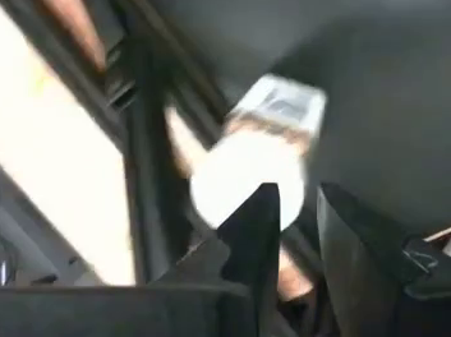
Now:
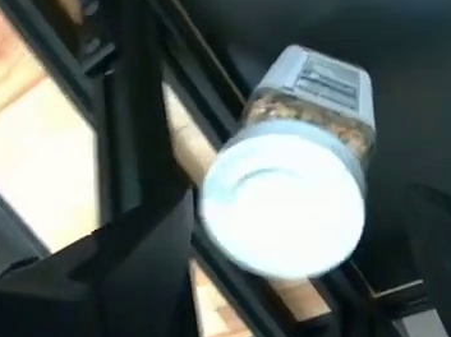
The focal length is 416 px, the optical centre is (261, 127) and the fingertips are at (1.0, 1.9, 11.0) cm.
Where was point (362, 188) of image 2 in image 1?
[304, 176]
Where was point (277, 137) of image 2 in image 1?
[244, 144]
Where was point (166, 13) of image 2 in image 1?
[169, 52]
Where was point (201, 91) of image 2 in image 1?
[193, 108]
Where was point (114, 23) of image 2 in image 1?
[131, 67]
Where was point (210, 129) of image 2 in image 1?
[199, 138]
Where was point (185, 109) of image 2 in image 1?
[182, 124]
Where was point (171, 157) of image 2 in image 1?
[170, 161]
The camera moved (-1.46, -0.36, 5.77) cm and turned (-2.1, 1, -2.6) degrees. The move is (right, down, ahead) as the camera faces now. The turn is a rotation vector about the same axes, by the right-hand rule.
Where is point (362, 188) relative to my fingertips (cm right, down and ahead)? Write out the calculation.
Same point in image 1: (304, 176)
Lens distortion: small
Corrected for the turn = (304, 176) rotated by (2.1, -1, 2.6) degrees = (295, 162)
Parallax in x = 295 − 362 = -67 px
Pixels from centre = 295 − 261 = 34 px
Depth = (focal length × move right − pixels from centre × move ahead) ÷ parallax = (416 × (-1.46) − 34 × 5.77) ÷ (-67) = (-607.36 − 196.18) ÷ (-67) = -803.54 ÷ (-67) = 12.0 cm
Right of the camera = (x − centre x) × depth ÷ focal length = (362 − 261) × 12.0 ÷ 416 = 2.9 cm
Down from the camera = (y − centre y) × depth ÷ focal length = (188 − 127) × 12.0 ÷ 416 = 1.8 cm
From the fingertips = (right, down, depth) − fingertips = (2.9, 1.8, 12.0) − (1.0, 1.9, 11.0) = (1.9, -0.1, 1.0) cm
Would closing now pinch that exact spot? maybe
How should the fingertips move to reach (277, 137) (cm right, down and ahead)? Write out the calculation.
Same point in image 1: (244, 144)
Lens distortion: small
Corrected for the turn = (244, 144) rotated by (2.1, -1, 2.6) degrees = (236, 128)
Parallax in x = 236 − 277 = -41 px
Pixels from centre = 236 − 261 = -25 px
Depth = (focal length × move right − pixels from centre × move ahead) ÷ parallax = (416 × (-1.46) − (-25) × 5.77) ÷ (-41) = (-607.36 − (-144.25)) ÷ (-41) = -463.11 ÷ (-41) = 11.3 cm
Right of the camera = (x − centre x) × depth ÷ focal length = (277 − 261) × 11.3 ÷ 416 = 0.4 cm
Down from the camera = (y − centre y) × depth ÷ focal length = (137 − 127) × 11.3 ÷ 416 = 0.3 cm
From the fingertips = (right, down, depth) − fingertips = (0.4, 0.3, 11.3) − (1.0, 1.9, 11.0) = (-0.6, -1.6, 0.3) cm
Would closing now pinch that exact spot? maybe
